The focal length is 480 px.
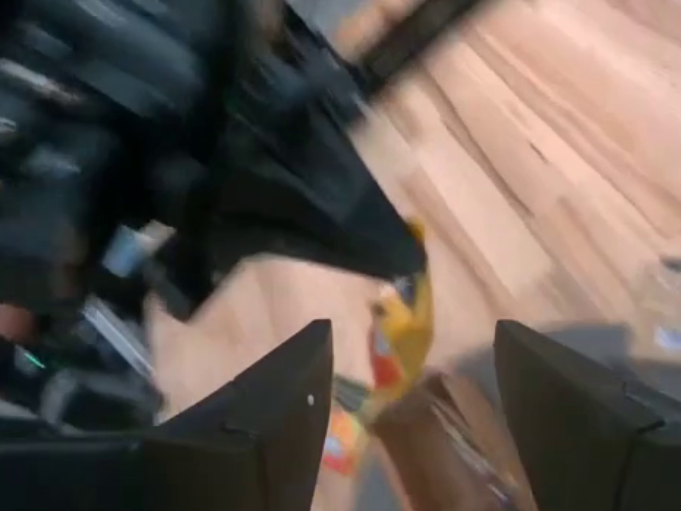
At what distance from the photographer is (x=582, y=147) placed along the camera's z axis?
1.257 ft

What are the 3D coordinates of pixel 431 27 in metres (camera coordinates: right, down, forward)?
(0.105, -0.262, 0.538)

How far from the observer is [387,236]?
16.7 centimetres

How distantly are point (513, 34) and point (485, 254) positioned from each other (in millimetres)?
244

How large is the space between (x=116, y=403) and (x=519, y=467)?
4.181ft

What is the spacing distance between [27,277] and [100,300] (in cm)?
56.6

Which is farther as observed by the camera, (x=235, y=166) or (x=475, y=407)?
(x=475, y=407)

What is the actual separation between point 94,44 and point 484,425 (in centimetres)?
28.9

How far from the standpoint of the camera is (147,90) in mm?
149

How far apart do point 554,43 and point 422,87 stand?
5.60 inches

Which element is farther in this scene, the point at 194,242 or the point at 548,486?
the point at 194,242

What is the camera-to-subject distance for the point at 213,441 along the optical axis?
0.185 ft

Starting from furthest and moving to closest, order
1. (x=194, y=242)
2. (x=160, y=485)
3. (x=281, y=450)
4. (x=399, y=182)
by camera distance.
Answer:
1. (x=399, y=182)
2. (x=194, y=242)
3. (x=281, y=450)
4. (x=160, y=485)

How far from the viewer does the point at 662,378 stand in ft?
0.94

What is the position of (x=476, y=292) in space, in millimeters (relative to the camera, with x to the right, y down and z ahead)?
(115, 31, 392)

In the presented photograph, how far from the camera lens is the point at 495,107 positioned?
0.45 meters

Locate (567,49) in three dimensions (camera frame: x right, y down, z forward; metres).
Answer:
(0.213, -0.194, 0.429)

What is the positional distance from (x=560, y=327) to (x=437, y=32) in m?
0.37

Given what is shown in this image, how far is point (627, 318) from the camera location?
1.031ft

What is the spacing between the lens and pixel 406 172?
0.49 m

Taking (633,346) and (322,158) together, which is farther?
(633,346)

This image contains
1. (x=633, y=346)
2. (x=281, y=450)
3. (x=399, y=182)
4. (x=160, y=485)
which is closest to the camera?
(x=160, y=485)

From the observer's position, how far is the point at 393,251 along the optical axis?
16.5cm
